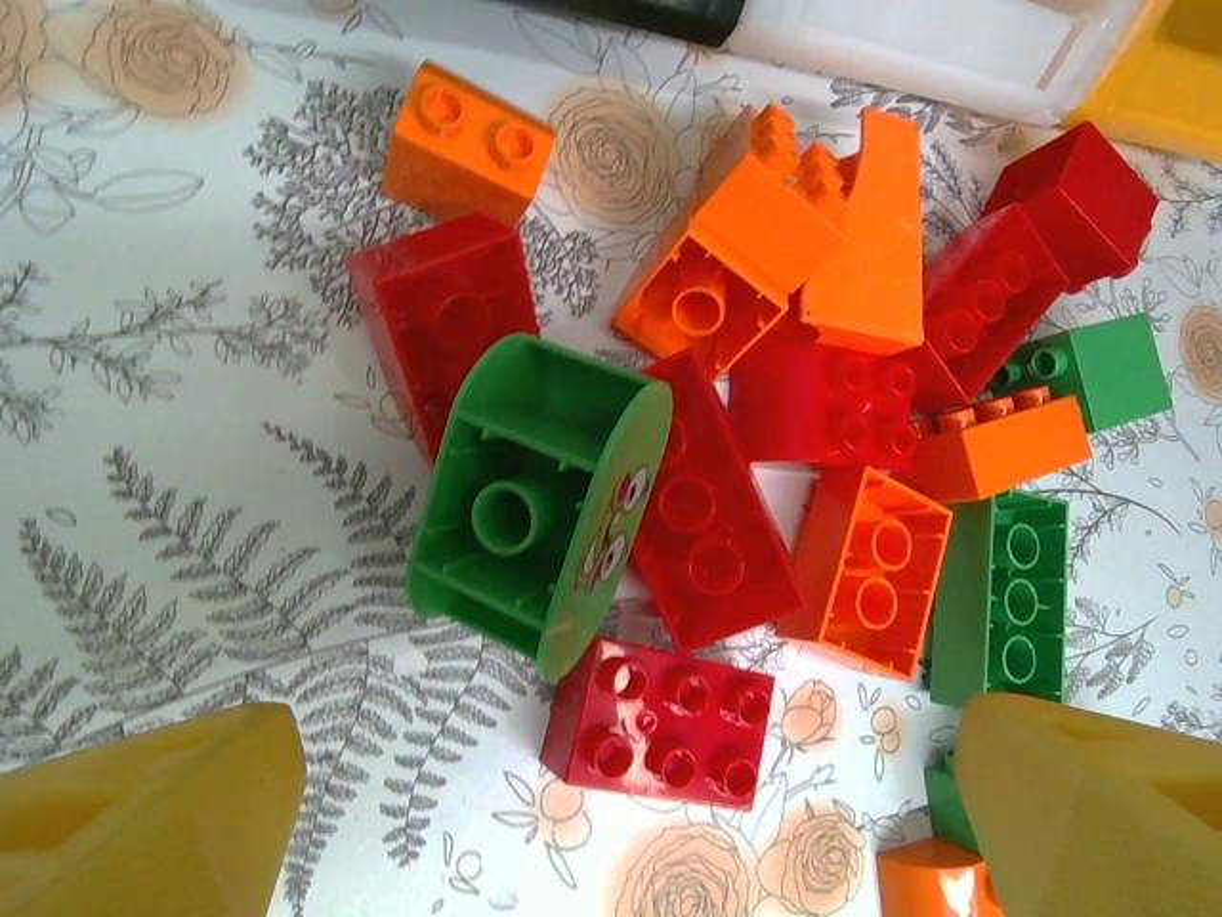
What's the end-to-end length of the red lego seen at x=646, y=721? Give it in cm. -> 4.9 centimetres
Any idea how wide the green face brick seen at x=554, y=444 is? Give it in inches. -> 1.7 inches
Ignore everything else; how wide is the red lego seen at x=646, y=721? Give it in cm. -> 3.1 centimetres
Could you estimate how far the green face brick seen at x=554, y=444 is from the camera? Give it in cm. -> 13.1 centimetres
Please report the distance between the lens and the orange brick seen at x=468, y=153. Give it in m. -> 0.155 metres
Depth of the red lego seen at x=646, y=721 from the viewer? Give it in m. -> 0.165 metres
